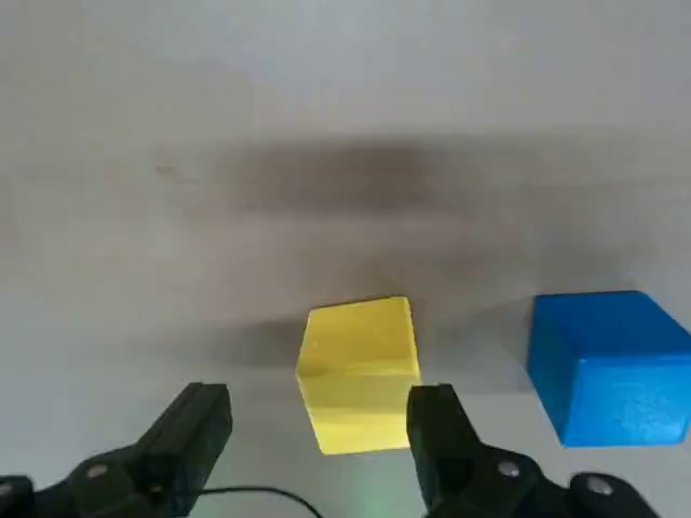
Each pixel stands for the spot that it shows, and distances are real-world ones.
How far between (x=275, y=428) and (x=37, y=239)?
0.162 m

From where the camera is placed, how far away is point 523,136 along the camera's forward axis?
169mm

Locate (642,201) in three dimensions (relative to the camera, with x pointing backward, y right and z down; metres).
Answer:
(-0.179, 0.127, -0.027)

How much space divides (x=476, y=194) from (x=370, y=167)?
4.7 cm

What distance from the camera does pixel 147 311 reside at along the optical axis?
0.215 metres

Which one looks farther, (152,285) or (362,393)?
(152,285)

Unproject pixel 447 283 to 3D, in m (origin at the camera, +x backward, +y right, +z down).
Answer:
(-0.200, 0.047, 0.009)

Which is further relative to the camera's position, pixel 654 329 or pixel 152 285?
pixel 152 285

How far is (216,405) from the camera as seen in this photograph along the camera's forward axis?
0.127 metres

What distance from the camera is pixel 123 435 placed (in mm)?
258

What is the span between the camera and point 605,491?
0.282 feet

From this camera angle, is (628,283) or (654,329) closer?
(654,329)

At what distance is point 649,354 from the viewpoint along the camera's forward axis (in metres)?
0.156

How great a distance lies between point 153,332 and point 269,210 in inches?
3.81

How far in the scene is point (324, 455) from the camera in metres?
0.258

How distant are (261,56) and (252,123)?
26mm

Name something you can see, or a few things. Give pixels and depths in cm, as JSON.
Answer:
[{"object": "yellow cube", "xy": [358, 371], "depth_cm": 16.2}, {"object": "blue cube", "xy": [606, 367], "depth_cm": 15.8}]

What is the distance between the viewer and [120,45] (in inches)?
6.33
